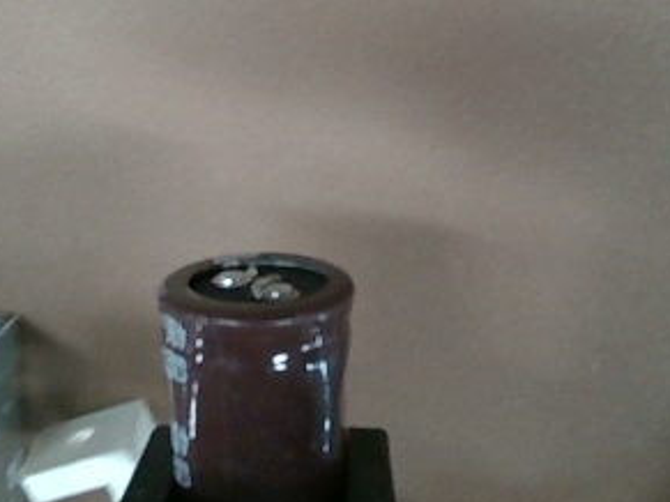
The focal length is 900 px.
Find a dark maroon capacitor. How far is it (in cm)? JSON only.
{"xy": [256, 325], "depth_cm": 12.4}
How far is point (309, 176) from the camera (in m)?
0.191
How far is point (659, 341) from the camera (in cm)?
19.6
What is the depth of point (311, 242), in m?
0.195
